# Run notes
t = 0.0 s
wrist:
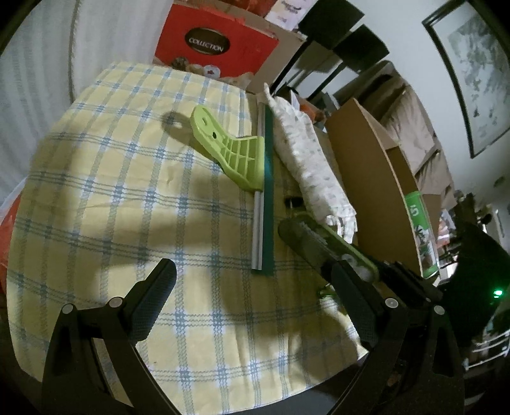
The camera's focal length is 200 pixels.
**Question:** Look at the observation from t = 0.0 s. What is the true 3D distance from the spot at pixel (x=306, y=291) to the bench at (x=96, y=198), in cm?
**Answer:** 21.2 centimeters

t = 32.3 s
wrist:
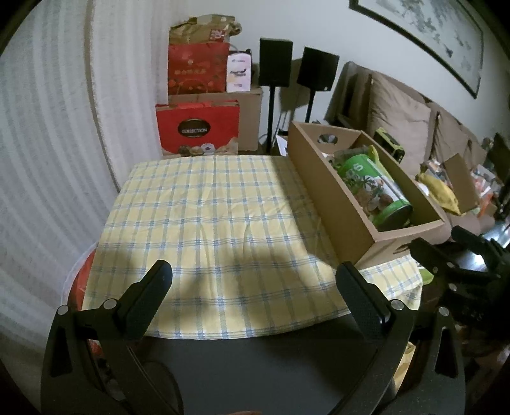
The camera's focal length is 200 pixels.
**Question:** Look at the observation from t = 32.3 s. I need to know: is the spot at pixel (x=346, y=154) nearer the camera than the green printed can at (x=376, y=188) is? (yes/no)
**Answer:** no

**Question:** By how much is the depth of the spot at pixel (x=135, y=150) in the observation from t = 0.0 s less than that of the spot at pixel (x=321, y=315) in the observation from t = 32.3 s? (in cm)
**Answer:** 6.8 centimeters

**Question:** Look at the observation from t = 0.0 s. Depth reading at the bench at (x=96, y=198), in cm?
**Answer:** 12.1 centimeters

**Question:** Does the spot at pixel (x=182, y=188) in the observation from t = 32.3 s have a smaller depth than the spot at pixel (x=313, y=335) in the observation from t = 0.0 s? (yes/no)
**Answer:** no

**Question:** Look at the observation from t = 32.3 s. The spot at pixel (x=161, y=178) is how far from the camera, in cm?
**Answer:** 39.9 centimeters

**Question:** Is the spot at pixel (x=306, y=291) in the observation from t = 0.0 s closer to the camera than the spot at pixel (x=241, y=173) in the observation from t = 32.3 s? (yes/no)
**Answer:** yes

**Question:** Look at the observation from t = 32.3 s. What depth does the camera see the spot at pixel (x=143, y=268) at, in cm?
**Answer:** 25.2 centimeters

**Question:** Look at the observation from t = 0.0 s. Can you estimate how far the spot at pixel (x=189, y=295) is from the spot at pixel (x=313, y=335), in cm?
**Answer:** 13.2 centimeters

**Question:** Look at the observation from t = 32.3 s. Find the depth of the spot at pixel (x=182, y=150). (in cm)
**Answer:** 69.0 centimeters

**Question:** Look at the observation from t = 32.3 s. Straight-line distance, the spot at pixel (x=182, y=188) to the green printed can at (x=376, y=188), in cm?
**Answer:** 36.2 centimeters

